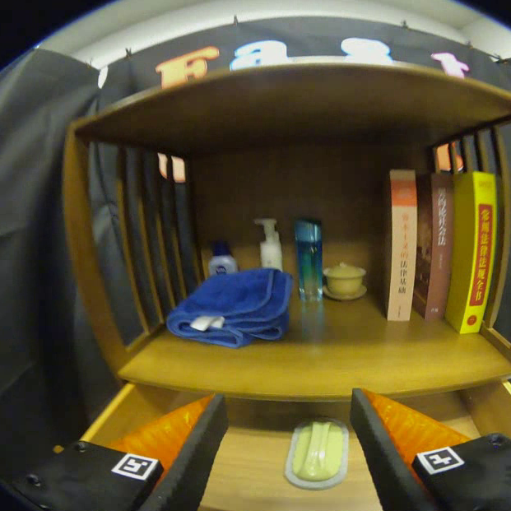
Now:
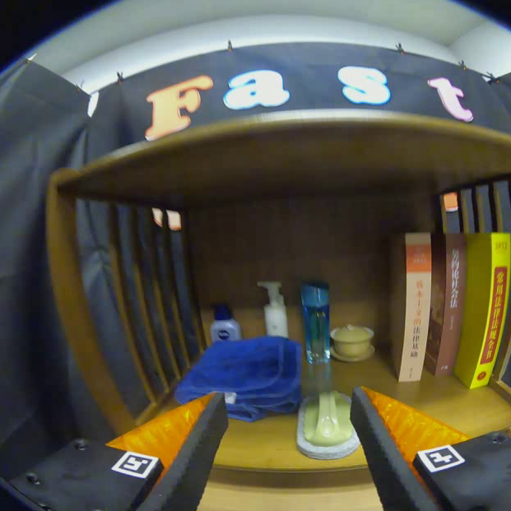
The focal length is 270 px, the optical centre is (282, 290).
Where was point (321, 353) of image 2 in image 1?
[314, 291]
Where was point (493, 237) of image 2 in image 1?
[475, 175]
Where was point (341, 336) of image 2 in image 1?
[333, 272]
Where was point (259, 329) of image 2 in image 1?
[254, 263]
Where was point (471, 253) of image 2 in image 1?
[457, 193]
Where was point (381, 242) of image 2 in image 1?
[375, 189]
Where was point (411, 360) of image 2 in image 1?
[400, 296]
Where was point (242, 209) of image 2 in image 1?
[243, 156]
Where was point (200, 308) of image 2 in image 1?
[200, 248]
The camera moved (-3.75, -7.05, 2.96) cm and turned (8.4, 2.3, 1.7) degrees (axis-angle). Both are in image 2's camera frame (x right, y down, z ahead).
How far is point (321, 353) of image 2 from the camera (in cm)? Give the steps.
In image 1: (314, 291)
Lens distortion: too large to triangulate
Estimated depth ≈ 57.9 cm
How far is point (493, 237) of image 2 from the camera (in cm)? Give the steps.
In image 1: (475, 175)
Lens distortion: too large to triangulate
Estimated depth ≈ 31.0 cm
